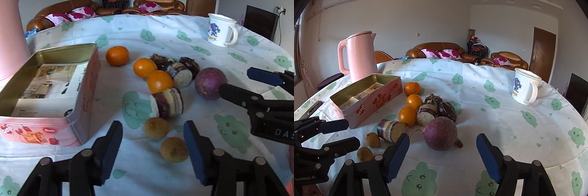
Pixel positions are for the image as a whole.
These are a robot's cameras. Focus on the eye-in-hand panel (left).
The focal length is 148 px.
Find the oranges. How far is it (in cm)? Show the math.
Location: (159, 81)
Edge pixels: (147, 85), (171, 76)
Apparent size = √((171 − 147)² + (85 − 76)²) = 26 px
Actual size ≈ 3.6 cm
Depth = focal length × actual size ÷ apparent size = 148 × 3.6 ÷ 26 = 20.5 cm
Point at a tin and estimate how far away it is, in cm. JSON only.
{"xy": [84, 88], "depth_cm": 16.7}
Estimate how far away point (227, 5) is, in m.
2.982
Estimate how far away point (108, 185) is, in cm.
11.2
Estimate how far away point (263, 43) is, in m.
0.401
